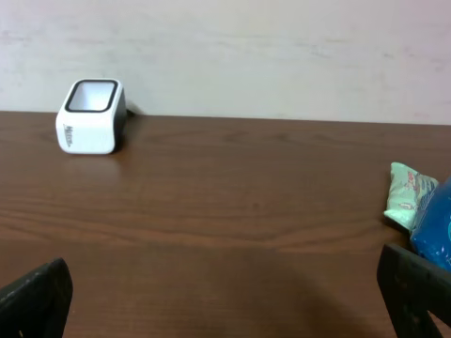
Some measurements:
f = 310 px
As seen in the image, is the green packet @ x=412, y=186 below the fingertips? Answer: No
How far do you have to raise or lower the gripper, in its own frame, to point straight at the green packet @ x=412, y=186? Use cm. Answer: Down 10.2 cm
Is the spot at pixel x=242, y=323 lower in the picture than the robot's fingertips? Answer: Yes
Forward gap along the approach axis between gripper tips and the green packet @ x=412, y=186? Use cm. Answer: About 25.4 cm
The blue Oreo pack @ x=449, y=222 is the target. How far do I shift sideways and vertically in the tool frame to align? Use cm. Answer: Right 22.9 cm; down 10.1 cm
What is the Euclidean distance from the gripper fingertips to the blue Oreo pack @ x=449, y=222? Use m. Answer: About 0.307 m
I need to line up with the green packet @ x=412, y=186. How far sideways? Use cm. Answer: Right 23.6 cm
